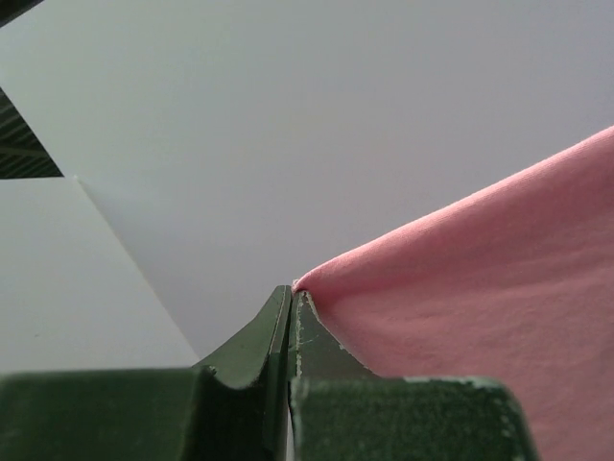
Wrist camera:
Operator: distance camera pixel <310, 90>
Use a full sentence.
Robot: In this image, the depth of pixel <310, 90> is roughly 50.9 centimeters.
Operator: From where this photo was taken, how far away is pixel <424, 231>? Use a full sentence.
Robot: The depth of pixel <424, 231> is 20.7 centimeters.
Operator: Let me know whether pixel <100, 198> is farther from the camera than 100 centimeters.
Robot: no
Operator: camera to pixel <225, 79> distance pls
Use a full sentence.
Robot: The photo places pixel <225, 79> at a depth of 52.0 centimeters.
